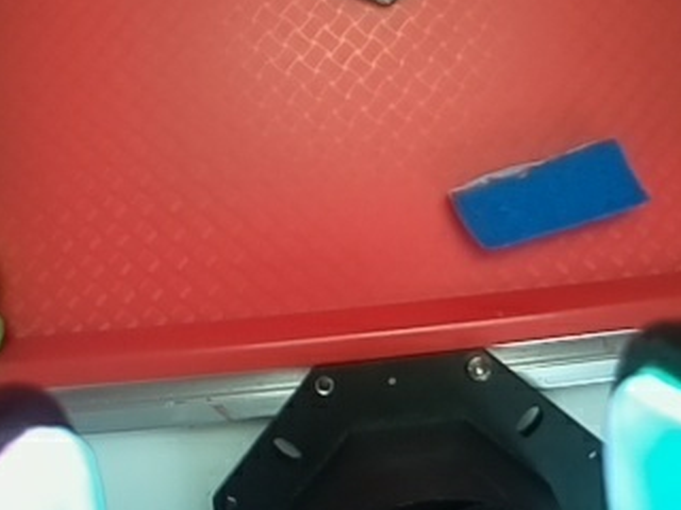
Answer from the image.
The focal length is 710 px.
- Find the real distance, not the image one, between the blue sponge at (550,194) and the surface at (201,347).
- approximately 14.2 centimeters
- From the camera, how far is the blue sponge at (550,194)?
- approximately 25.6 centimeters
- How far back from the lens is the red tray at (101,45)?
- approximately 27.4 centimeters
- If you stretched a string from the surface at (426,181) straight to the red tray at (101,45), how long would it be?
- approximately 14.1 centimeters
